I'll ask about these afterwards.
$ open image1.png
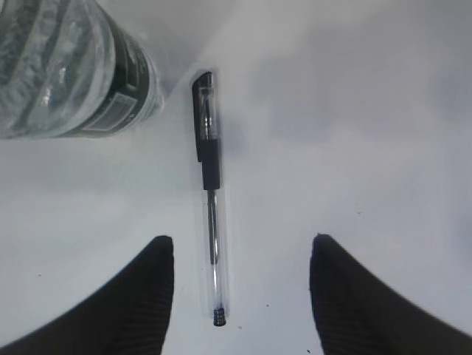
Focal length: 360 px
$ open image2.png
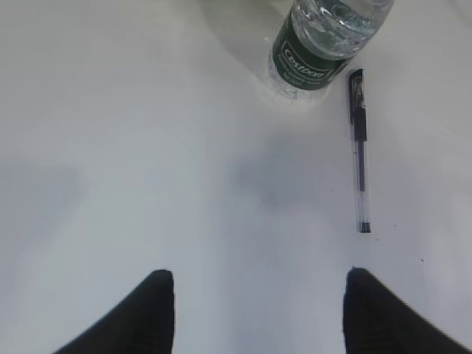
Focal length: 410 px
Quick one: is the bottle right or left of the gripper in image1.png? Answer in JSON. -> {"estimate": "left"}
